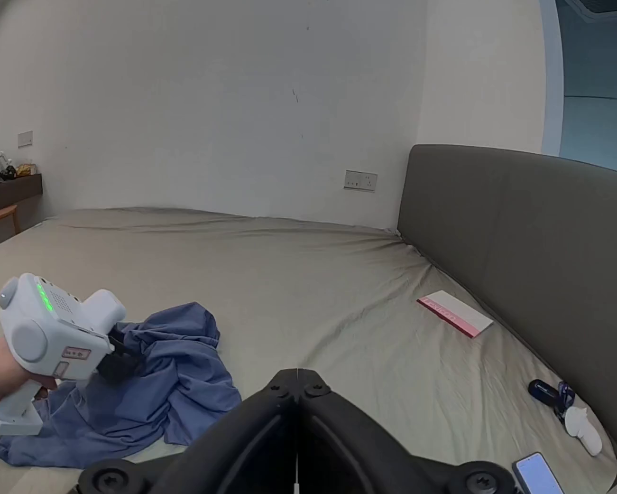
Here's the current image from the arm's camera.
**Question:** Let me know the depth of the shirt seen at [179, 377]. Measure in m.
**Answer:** 0.347 m

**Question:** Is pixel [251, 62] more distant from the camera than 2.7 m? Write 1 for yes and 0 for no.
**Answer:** 0

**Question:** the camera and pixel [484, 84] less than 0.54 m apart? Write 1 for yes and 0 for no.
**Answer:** 0

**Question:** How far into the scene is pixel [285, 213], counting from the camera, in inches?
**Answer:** 56.1 in

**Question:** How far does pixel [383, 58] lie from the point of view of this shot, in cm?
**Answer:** 118.6 cm

